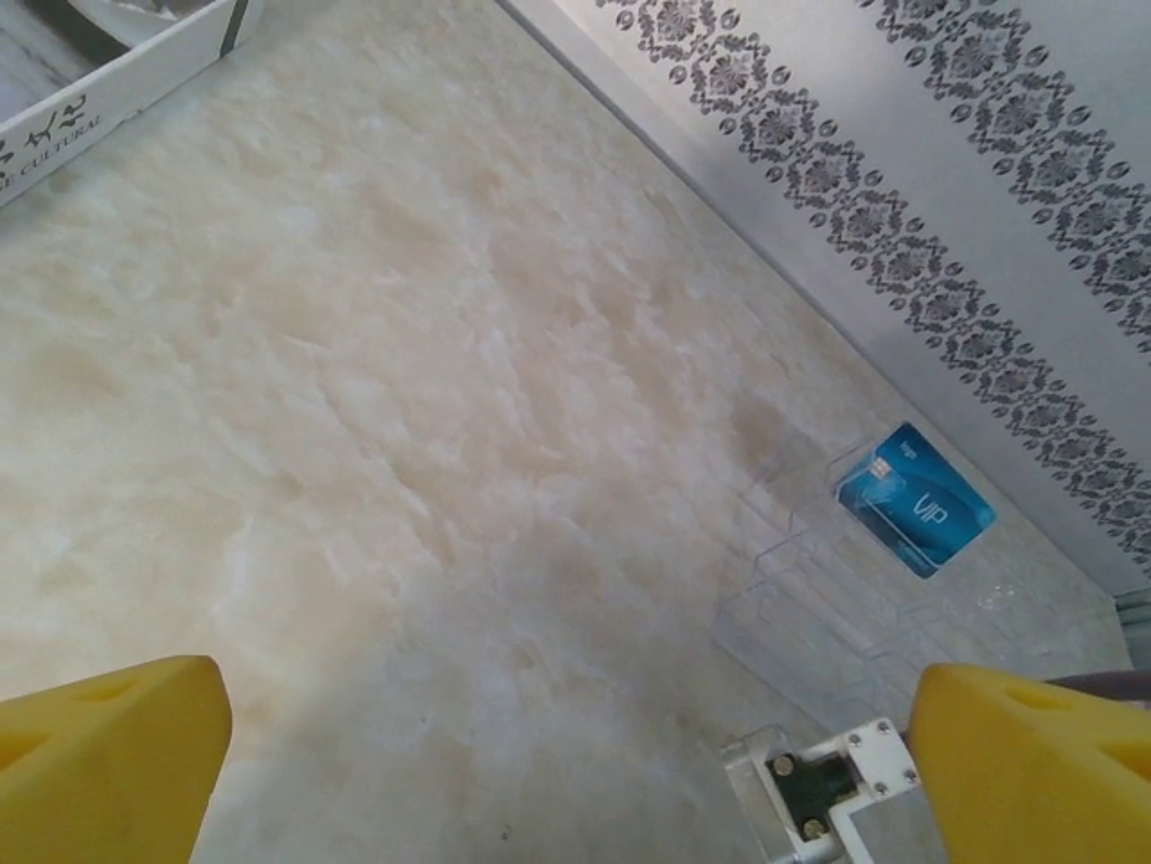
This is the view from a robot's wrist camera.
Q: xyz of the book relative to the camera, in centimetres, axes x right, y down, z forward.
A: (-17.1, -13.1, 26.3)
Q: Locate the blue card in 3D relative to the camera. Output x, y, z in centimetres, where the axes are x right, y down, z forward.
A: (19.7, 4.2, 39.3)
